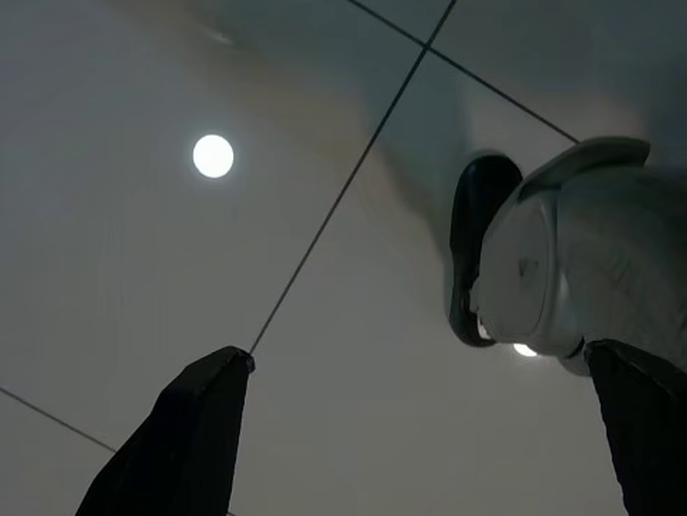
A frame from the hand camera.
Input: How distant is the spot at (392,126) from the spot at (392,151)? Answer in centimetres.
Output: around 2.3 cm
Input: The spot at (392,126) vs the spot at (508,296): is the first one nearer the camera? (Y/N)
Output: N
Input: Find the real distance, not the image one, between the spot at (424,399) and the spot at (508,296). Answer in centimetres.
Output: around 36.0 cm
